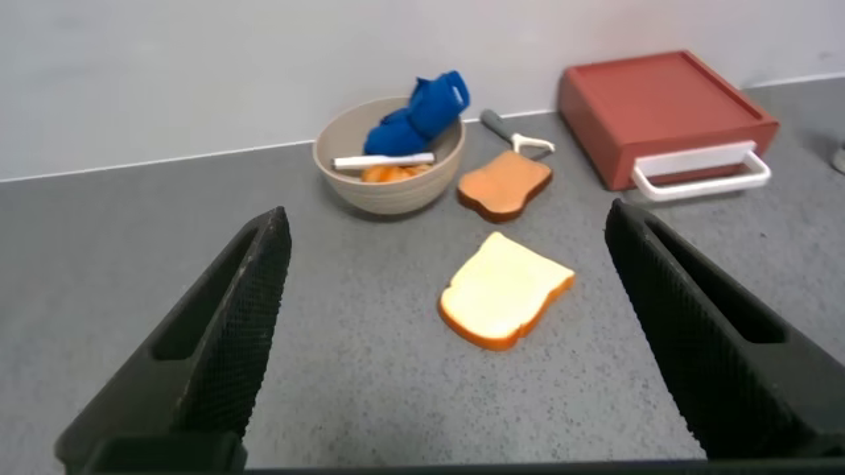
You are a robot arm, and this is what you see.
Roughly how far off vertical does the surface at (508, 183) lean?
approximately 88°
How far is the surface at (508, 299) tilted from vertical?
approximately 89°
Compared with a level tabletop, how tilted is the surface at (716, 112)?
approximately 1°
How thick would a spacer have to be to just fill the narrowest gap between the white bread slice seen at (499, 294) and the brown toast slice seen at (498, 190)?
approximately 3 centimetres
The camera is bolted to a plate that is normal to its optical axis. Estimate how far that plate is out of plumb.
approximately 47°
